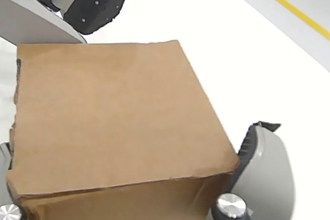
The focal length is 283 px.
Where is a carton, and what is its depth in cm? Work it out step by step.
Pixel: (108, 118)
Opposite edges: (12, 157), (233, 151)
Size in pixels = sqrt((233 - 12)**2 + (157 - 151)**2) = 221 px
Actual size ~ 8.1 cm
Distance = focal length * actual size / size in pixels = 283 * 8.1 / 221 = 10.4 cm
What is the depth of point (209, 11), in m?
0.336
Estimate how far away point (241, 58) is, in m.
0.279
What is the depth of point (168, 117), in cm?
11.4
